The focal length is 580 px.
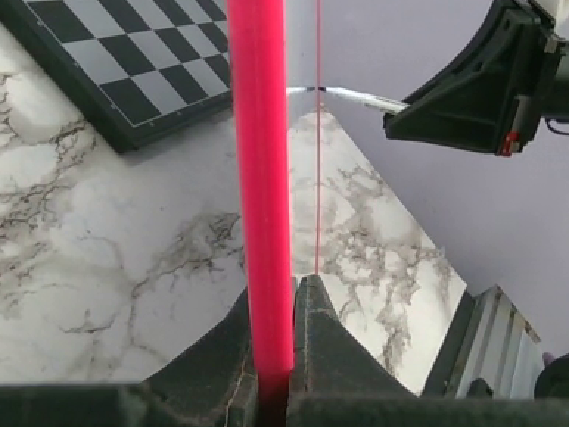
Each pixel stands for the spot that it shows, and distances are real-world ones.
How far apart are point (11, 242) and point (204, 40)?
0.30 metres

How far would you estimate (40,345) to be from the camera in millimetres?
273

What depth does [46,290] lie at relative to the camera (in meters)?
0.29

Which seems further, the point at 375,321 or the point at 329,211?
the point at 329,211

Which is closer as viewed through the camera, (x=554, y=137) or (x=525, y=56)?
(x=525, y=56)

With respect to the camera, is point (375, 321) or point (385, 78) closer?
point (375, 321)

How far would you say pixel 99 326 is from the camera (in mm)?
301

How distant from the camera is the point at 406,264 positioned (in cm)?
60.4

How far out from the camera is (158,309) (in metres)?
0.34

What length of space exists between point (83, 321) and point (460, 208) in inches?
21.20

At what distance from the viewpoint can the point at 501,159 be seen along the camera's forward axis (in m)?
0.69

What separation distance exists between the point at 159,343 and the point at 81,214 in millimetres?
87

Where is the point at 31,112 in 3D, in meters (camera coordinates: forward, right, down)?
(0.357, -0.153, -0.061)

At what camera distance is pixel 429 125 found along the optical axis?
0.43 metres

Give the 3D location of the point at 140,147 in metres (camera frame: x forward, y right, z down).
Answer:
(0.385, -0.094, -0.043)

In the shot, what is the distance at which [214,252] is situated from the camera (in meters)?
0.40

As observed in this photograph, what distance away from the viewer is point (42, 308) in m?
0.28

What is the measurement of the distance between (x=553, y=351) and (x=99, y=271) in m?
0.62

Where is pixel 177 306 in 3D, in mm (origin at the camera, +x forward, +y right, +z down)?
(346, -63, 56)

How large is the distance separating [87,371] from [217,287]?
0.12 m

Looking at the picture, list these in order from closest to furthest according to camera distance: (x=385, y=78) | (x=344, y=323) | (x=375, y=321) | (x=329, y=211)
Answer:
(x=344, y=323)
(x=375, y=321)
(x=329, y=211)
(x=385, y=78)

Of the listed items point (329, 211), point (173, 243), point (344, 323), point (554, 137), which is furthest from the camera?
point (554, 137)

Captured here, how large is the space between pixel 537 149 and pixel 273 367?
66.1 cm
